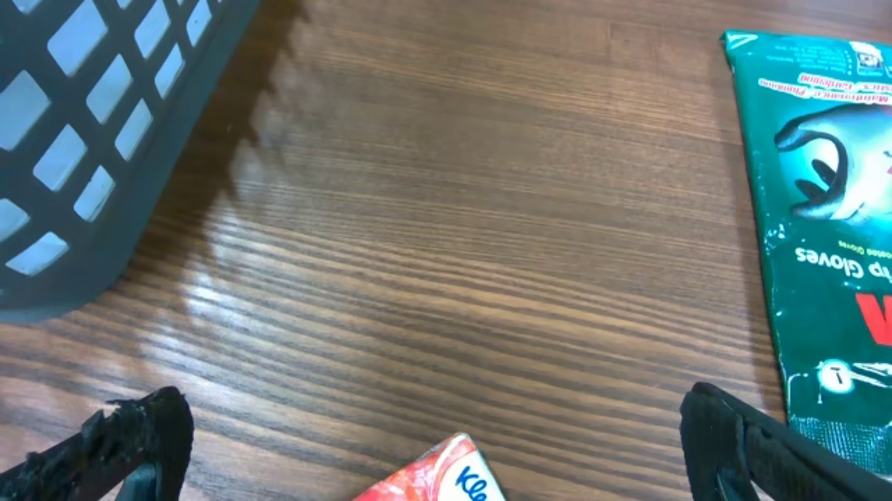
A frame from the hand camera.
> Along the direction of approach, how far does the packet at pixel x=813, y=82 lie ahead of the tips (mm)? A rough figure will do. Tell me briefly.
About 246 millimetres, forward only.
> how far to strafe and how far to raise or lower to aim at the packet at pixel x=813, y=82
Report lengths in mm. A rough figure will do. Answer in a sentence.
Move 243 millimetres right and 43 millimetres up to align with the packet at pixel x=813, y=82.
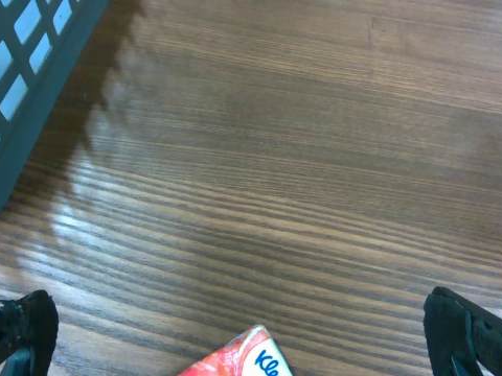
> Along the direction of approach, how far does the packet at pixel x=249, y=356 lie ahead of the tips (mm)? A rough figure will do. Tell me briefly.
About 39 millimetres, forward only.
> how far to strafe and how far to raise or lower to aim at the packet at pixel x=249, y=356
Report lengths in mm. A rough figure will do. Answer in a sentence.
Move 1 millimetre right and 70 millimetres down to align with the packet at pixel x=249, y=356.
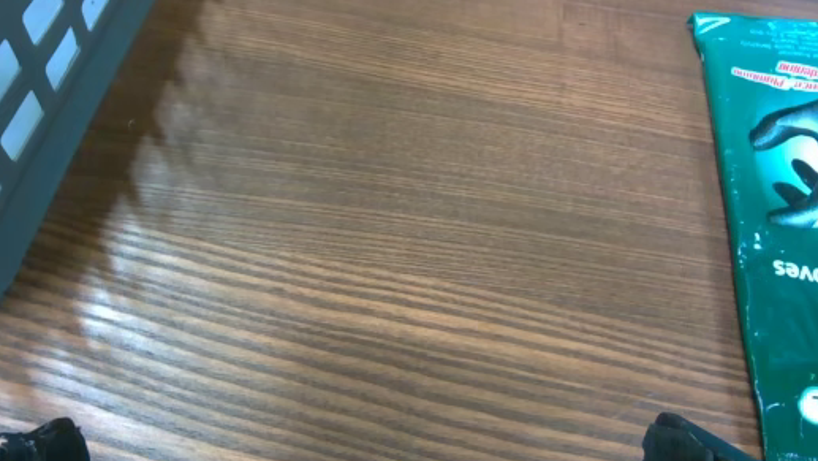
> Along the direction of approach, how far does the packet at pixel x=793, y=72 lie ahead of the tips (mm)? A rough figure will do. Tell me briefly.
About 246 millimetres, forward only.
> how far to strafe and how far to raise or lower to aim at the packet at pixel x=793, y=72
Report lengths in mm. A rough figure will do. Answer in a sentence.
Move 243 millimetres right and 43 millimetres up to align with the packet at pixel x=793, y=72.
